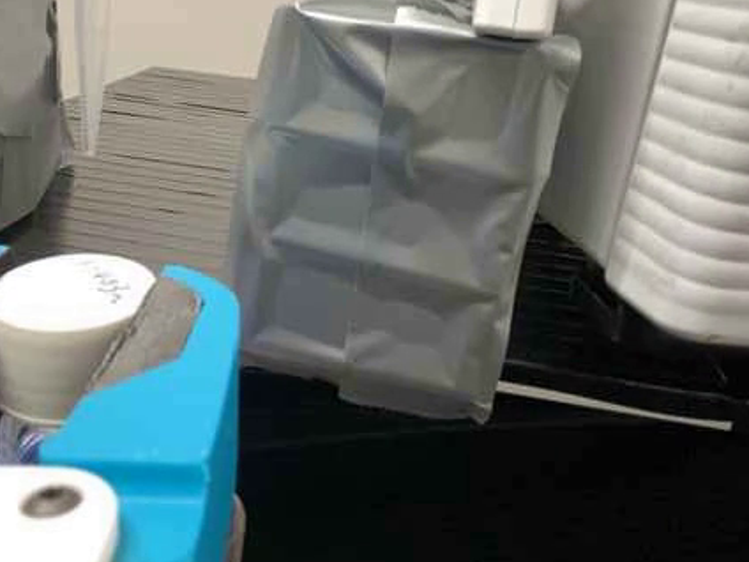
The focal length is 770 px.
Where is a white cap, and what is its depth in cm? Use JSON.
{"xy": [46, 334], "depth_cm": 10.9}
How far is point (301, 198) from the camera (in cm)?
23.0
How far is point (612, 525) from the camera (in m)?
0.43
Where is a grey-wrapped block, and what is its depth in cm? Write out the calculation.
Pixel: (400, 142)
Edges: (257, 116), (541, 188)
Size in the image = sqrt((541 - 257)^2 + (188 - 116)^2) = 293 px
Physical size ≈ 8.3 cm
Depth = focal length * physical size / size in the image = 770 * 8.3 / 293 = 21.8 cm
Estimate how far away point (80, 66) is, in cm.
22.6
